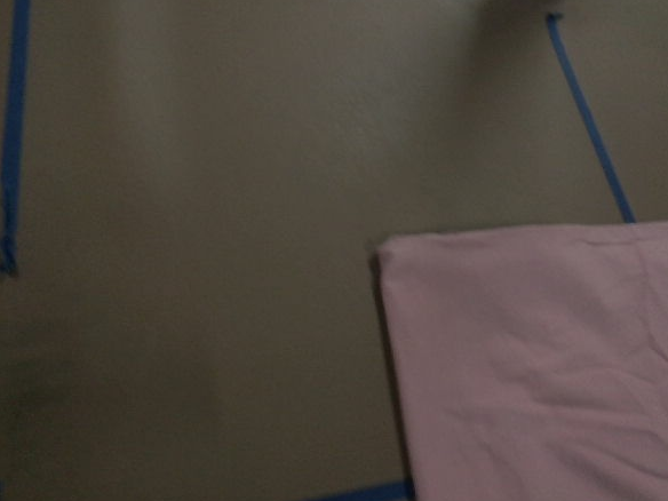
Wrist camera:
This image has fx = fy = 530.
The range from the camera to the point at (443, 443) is 28.9cm.
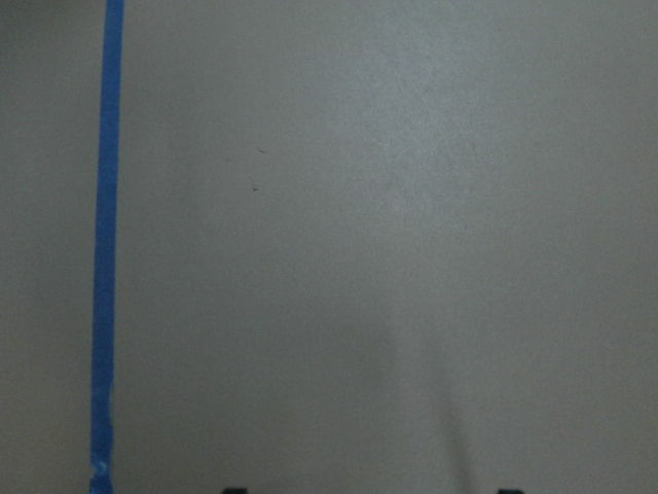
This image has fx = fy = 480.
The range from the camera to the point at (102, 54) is 26.1cm.
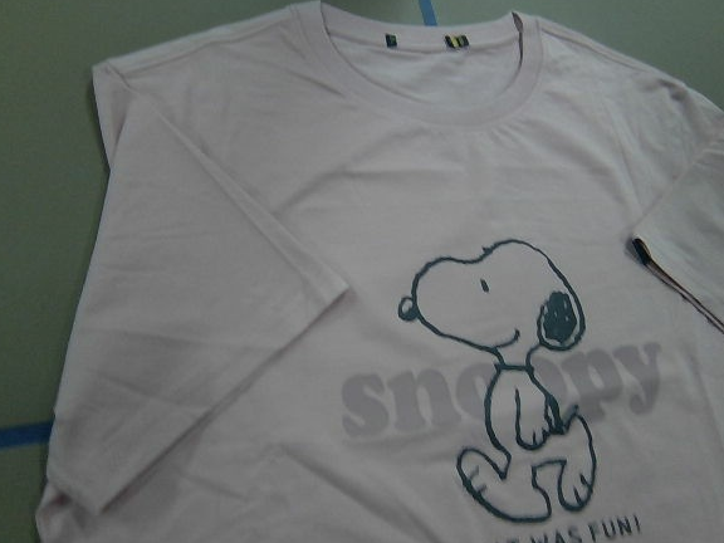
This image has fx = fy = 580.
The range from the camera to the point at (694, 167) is 44.2cm.
